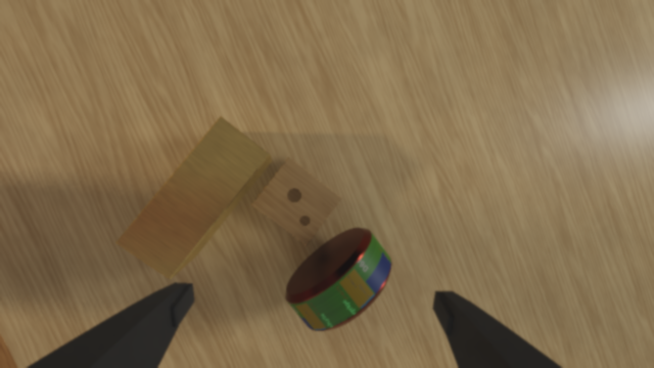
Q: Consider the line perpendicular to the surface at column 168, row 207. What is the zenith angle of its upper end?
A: ~0°
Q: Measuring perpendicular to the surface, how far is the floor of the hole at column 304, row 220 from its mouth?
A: ~0.4 cm
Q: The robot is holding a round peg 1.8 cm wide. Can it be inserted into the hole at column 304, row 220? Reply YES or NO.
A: NO
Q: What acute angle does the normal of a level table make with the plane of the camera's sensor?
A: ~81°
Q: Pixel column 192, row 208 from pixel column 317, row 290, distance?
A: ~10.0 cm
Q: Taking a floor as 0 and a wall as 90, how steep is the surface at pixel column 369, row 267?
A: ~31°
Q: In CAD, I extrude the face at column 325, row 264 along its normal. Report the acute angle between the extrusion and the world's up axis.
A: ~90°
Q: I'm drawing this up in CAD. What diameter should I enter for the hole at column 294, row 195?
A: ~1.3 cm
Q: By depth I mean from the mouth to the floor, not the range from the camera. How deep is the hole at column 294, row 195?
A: ~0.6 cm
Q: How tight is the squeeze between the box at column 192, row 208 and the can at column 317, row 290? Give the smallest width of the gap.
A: ~7.3 cm
